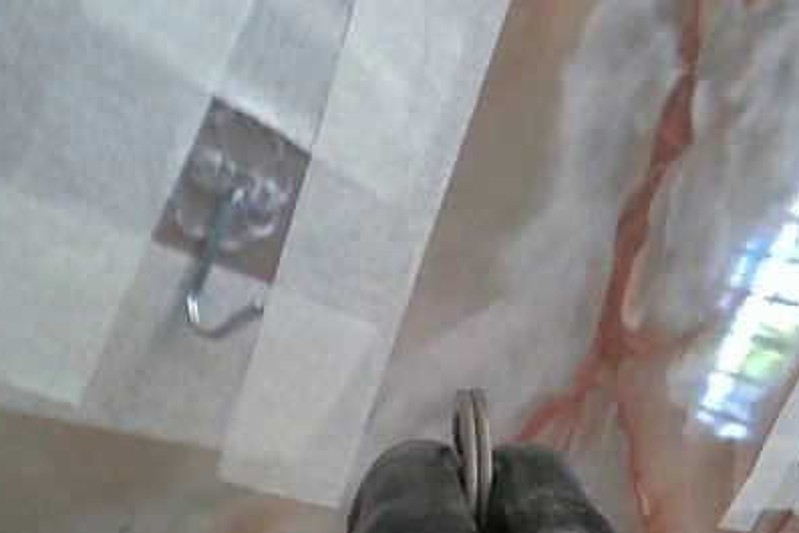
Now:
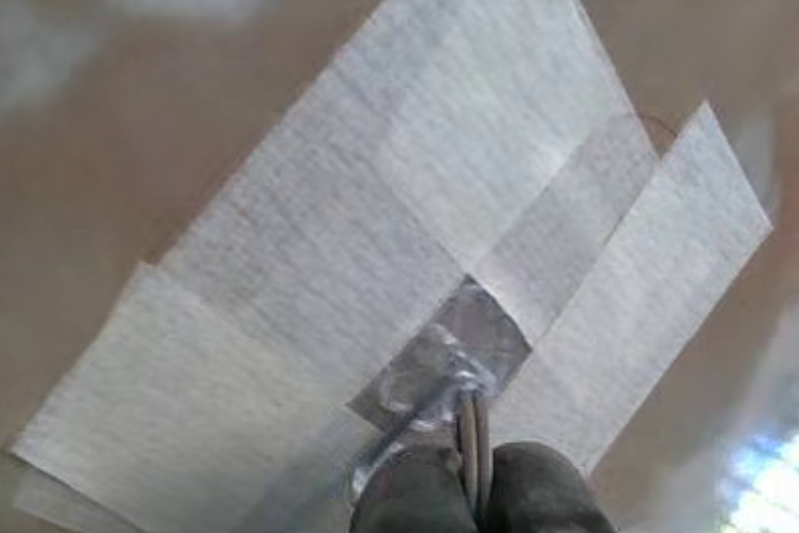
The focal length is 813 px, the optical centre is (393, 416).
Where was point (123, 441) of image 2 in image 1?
out of view
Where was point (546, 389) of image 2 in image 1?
[342, 188]
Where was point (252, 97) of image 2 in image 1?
out of view
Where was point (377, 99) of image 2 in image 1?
out of view
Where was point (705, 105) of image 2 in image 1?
out of view
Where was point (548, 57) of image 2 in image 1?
out of view
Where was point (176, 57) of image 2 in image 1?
out of view
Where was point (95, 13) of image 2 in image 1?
out of view
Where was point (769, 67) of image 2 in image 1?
out of view
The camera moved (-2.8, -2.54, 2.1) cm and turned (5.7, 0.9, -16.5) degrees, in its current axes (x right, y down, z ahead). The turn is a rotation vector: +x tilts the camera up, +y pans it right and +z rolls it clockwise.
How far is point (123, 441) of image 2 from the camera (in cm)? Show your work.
In image 1: out of view, so can't triangulate
Depth ≈ 10.3 cm
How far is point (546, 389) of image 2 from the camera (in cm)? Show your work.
In image 1: (342, 188)
Lens distortion: small
With the camera's turn undone = (342, 188) rotated by (-5.7, -0.9, 16.5) degrees = (385, 265)
Shift in x = 385 − 546 = -161 px
Pixels from centre = 385 − 393 = -8 px
Depth = (focal length × move right − pixels from centre × move ahead) ÷ shift = (813 × (-2.8) − (-8) × 2.1) ÷ (-161) = (-2276.4 − (-16.8)) ÷ (-161) = -2259.6 ÷ (-161) = 14.0 cm
